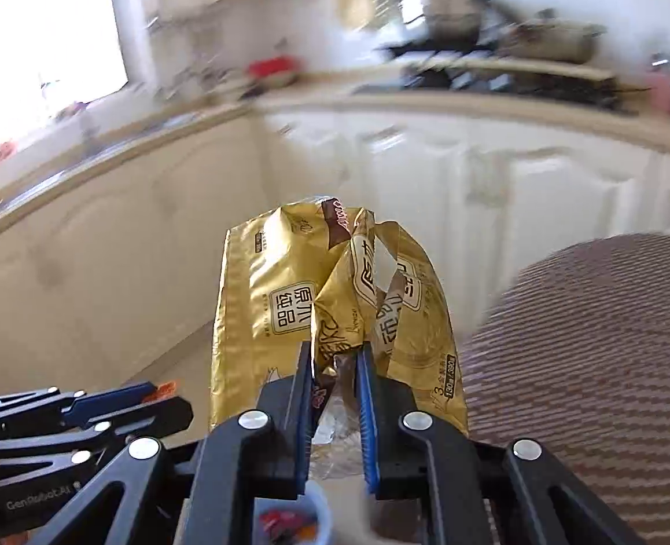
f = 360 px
<question>point x=126, y=401 further than 17 in from cam
Reply YES or NO.</question>
<answer>NO</answer>
<question>How far from the camera would you say point x=228, y=132 is? Tell me briefly.</question>
<answer>The scene depth at point x=228, y=132 is 45.6 in.</answer>
<question>From where this photo was taken, how far away is point x=313, y=537? Tell me briefly.</question>
<answer>The camera sees point x=313, y=537 at a depth of 26.6 in.</answer>
<question>Say the depth of point x=183, y=343. Tell me briefly.</question>
<answer>Looking through the camera, point x=183, y=343 is about 49.5 in away.</answer>
<question>For this image, determine the depth of point x=471, y=154. Tell me briefly.</question>
<answer>The z-distance from the camera to point x=471, y=154 is 30.1 in.</answer>
<question>I'd like to know the distance between point x=471, y=154 and point x=126, y=401. Tell me briefly.</question>
<answer>The 3D distance between point x=471, y=154 and point x=126, y=401 comes to 32.2 in.</answer>
<question>Estimate the camera's range to point x=523, y=6. Tell me briefly.</question>
<answer>Point x=523, y=6 lies at roughly 33.1 in from the camera.</answer>
<question>In the actual world, point x=228, y=132 is how far from point x=72, y=374? Tell me briefly.</question>
<answer>The 3D distance between point x=228, y=132 and point x=72, y=374 comes to 39.6 in.</answer>
